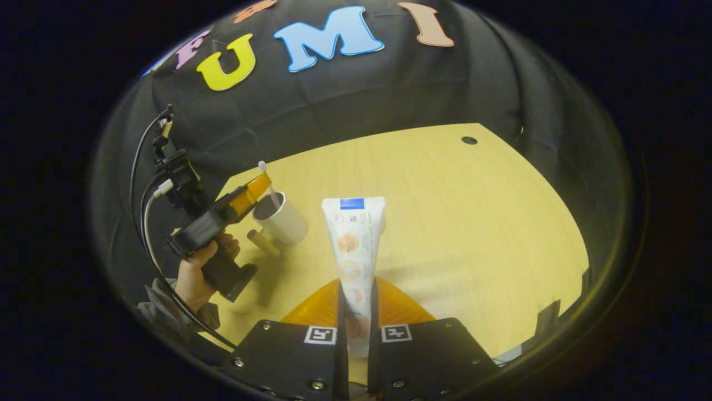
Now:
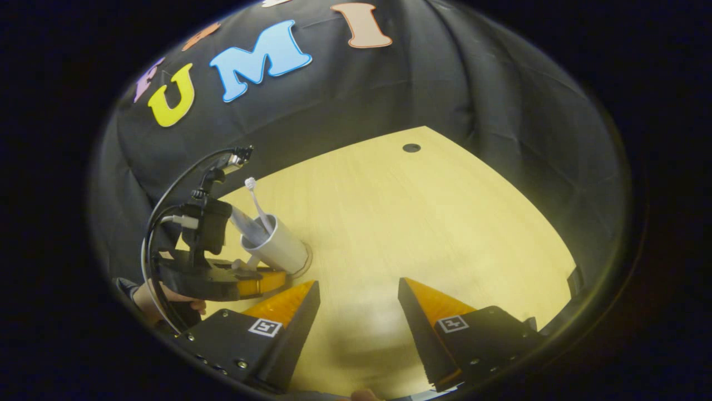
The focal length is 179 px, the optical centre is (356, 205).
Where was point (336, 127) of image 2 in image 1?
[399, 111]
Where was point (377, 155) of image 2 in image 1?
[439, 141]
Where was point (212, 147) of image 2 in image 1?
[269, 112]
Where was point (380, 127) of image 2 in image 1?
[438, 117]
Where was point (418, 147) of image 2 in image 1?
[475, 140]
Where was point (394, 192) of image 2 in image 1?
[458, 174]
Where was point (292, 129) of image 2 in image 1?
[357, 106]
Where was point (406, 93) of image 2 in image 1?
[465, 91]
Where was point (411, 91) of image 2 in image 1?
[469, 90]
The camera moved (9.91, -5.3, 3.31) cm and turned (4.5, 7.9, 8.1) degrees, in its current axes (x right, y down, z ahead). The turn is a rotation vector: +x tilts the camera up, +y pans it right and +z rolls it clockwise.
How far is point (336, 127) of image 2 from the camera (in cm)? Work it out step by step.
In image 1: (399, 111)
Lens distortion: too large to triangulate
Estimated depth ≈ 59.0 cm
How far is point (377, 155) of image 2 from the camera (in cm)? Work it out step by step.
In image 1: (439, 141)
Lens distortion: too large to triangulate
Estimated depth ≈ 51.2 cm
